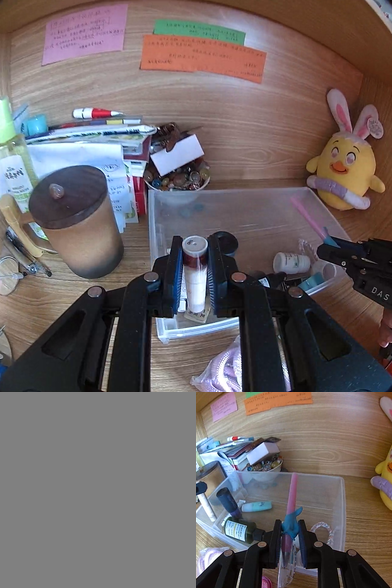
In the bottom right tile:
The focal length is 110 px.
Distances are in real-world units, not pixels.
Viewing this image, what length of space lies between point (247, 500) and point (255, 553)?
237mm

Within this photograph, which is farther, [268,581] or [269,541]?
[268,581]

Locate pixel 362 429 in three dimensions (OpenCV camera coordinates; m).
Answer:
(0.180, -0.158, 0.215)

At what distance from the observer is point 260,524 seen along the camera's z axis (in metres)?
0.21

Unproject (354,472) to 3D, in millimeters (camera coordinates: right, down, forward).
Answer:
(185, -55, 302)

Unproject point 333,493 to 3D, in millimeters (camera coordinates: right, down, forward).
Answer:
(80, 6, 212)

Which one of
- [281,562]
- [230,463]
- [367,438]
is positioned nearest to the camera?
[281,562]

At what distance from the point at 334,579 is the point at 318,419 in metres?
0.31

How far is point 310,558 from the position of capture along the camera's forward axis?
0.06 metres

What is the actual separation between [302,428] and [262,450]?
123 mm

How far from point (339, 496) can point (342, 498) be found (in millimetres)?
29

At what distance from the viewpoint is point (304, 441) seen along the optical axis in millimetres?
292

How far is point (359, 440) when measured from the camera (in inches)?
9.34

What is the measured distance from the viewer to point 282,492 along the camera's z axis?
269 mm

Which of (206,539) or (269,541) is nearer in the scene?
(269,541)

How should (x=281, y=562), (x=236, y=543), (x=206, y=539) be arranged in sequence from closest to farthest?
(x=281, y=562)
(x=236, y=543)
(x=206, y=539)

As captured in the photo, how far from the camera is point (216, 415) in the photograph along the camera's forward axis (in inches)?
11.01

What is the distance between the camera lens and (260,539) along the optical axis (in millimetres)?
162

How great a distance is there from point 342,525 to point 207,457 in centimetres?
36.9

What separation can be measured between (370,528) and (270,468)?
278 millimetres

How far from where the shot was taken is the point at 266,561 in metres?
0.06

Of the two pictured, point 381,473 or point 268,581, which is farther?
point 381,473

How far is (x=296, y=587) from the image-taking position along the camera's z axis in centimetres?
11.7
